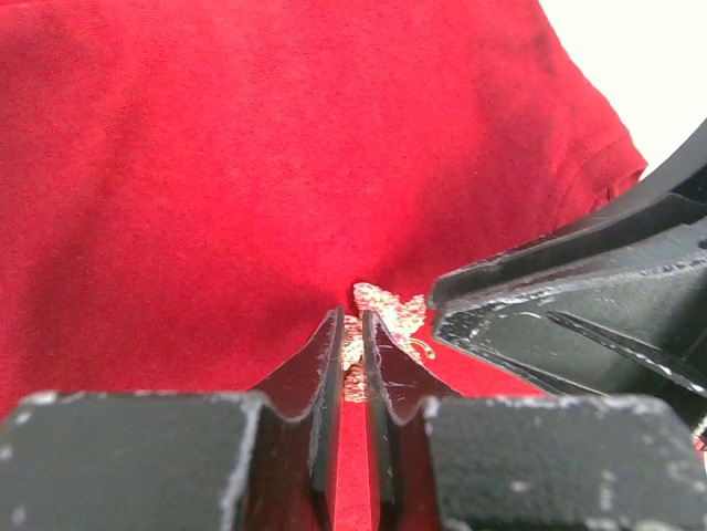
From this vantage point, how far off is the spot at pixel (312,294)? Measure in centimetres. Just the number.
=> 15.2
Estimate the true distance between the spot at pixel (531,93) and the spot at pixel (317,126). Measure in centimetres. Just the number.
=> 11.4
From where this photo was taken, how far away is the spot at pixel (84,288)? Measure in centimetres. Just the number.
=> 11.9
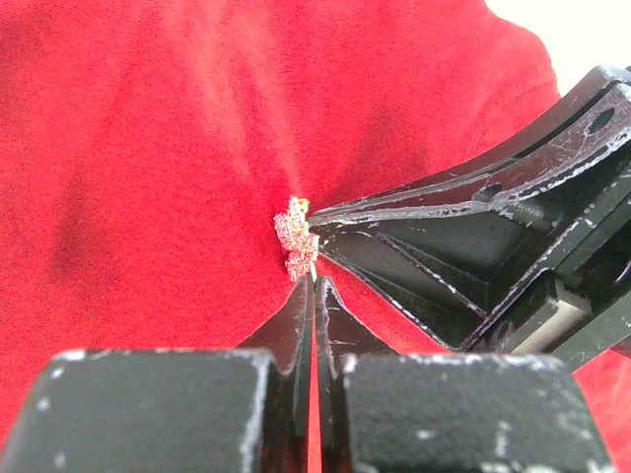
From this vantage point, how far off is the spot at pixel (78,139)? Measure in centimetres. Just the number.
=> 14.3
Estimate the true distance between the spot at pixel (46,122) and the spot at pixel (459,247). Measure in centimetres. Just the number.
=> 15.8
From where this photo was taken, how far away is the spot at pixel (459,247)? Measure in centimetres. Just the number.
=> 14.0
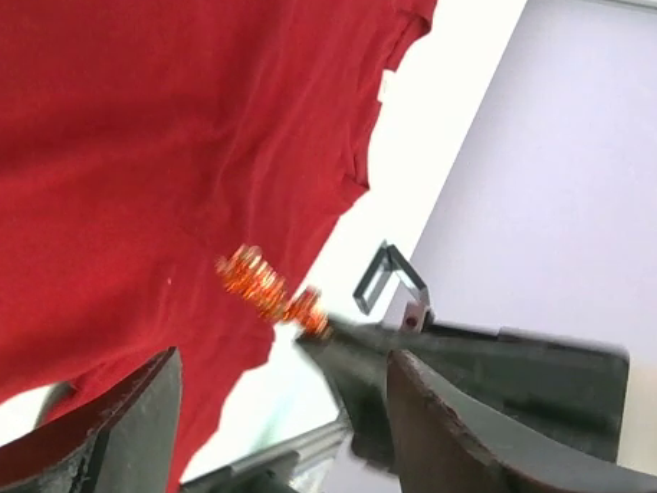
From this vantage point, how far off is the spot at pixel (462,58)? Measure in centimetres. Just the number.
=> 66.6
Estimate the true distance between the spot at pixel (6,381) and the spot at pixel (186,173). Measure in centimetres. Just the number.
=> 14.1
From where this photo was taken, how far away is the spot at pixel (186,173)? Measure in centimetres. Just the number.
=> 31.1
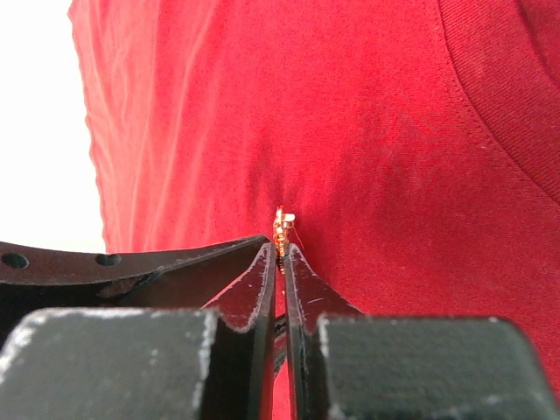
From this vantage point, how far off is the spot at pixel (296,270)? Measure in centimetres. Just the number.
=> 10.8
Estimate the true distance between the spot at pixel (181,94) and the spot at pixel (248,400). Measure in centimetres. Just the number.
=> 24.6
From where this photo was taken, how far away is the spot at pixel (322,109)? Measure in centimetres. Just the number.
=> 15.5
